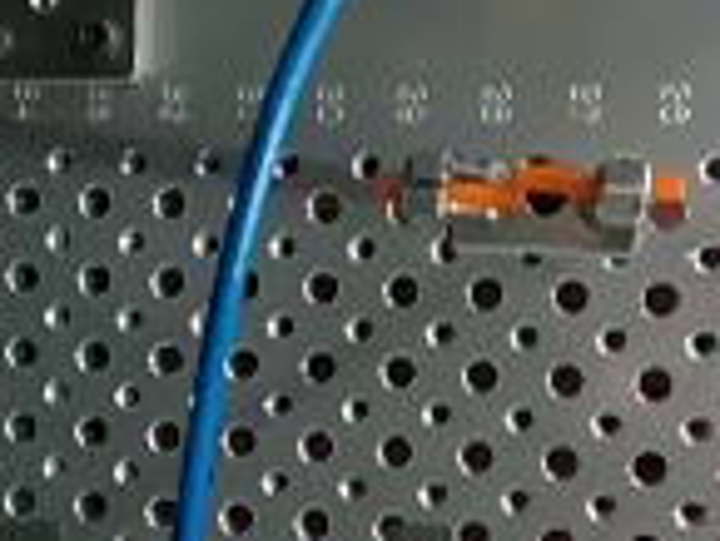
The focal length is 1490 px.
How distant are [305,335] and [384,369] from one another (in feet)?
0.071

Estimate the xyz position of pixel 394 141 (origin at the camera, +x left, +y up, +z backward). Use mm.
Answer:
(-8, 31, -369)

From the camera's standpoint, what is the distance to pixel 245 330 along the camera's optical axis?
376 millimetres

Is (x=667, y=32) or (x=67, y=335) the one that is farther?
(x=67, y=335)

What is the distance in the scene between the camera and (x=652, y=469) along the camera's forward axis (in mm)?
364

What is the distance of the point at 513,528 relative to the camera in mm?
366

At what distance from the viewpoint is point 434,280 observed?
1.206ft

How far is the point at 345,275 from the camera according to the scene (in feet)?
1.218

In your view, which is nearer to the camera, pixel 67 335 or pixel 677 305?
pixel 677 305

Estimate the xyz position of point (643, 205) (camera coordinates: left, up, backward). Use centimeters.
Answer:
(-3.5, 0.8, -19.4)

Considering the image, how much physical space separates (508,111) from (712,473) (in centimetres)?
9.8

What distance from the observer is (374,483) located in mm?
372

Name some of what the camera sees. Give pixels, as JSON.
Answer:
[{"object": "thin blue cable", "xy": [230, 275]}]

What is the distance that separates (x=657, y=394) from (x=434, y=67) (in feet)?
0.310

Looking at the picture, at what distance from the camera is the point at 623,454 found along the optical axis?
361 mm

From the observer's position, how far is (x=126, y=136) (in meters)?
0.380

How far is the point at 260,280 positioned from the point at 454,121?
0.201 feet
